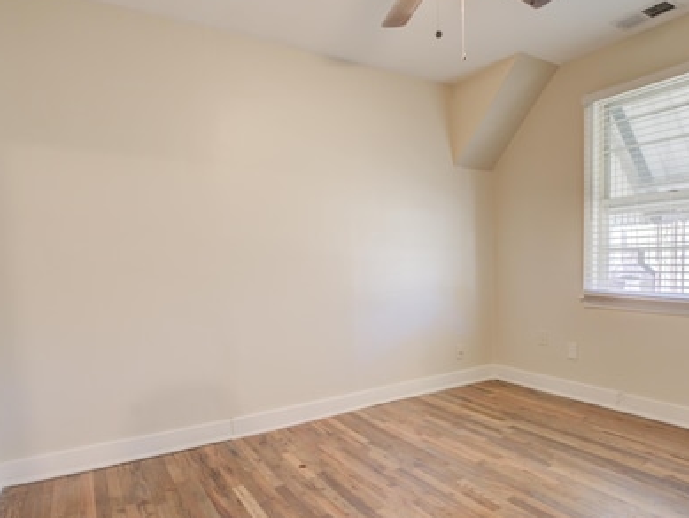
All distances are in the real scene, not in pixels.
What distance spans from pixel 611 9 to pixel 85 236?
11.0 feet

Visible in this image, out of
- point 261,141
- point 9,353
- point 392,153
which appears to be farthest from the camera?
point 392,153

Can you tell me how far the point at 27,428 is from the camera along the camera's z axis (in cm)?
243

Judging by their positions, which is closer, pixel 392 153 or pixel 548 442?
pixel 548 442

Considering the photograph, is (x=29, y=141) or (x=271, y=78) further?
(x=271, y=78)

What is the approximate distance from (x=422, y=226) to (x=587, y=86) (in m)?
1.60

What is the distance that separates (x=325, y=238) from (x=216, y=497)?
6.04 ft

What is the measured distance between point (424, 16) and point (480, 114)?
1.10 m

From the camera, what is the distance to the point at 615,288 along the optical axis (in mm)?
3188

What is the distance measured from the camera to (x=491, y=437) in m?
2.70

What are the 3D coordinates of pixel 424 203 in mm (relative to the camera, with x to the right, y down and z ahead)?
(700, -458, 3837)

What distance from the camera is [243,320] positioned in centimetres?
301

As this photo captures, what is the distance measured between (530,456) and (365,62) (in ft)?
9.74

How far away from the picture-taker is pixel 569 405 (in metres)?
3.23

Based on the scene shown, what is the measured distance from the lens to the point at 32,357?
2.46 meters

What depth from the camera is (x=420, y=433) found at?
2829 millimetres

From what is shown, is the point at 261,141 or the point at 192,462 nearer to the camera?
the point at 192,462

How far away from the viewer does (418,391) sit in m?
3.68

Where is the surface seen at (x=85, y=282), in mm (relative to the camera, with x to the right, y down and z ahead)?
(-1434, 150, 2596)

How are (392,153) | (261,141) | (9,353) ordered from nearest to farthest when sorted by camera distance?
1. (9,353)
2. (261,141)
3. (392,153)

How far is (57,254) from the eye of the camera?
100 inches

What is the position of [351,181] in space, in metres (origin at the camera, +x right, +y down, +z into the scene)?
(0.07, -0.57, 3.47)

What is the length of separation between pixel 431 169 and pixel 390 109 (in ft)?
1.98
